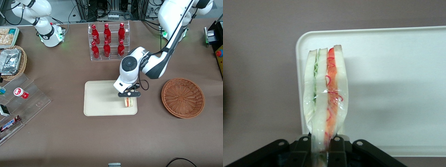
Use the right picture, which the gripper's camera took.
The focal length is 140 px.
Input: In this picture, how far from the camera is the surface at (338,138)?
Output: Approximately 11.8 cm.
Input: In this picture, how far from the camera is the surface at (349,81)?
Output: Approximately 27.6 cm.
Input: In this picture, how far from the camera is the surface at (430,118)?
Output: Approximately 28.4 cm.
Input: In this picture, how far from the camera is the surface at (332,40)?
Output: Approximately 26.5 cm.
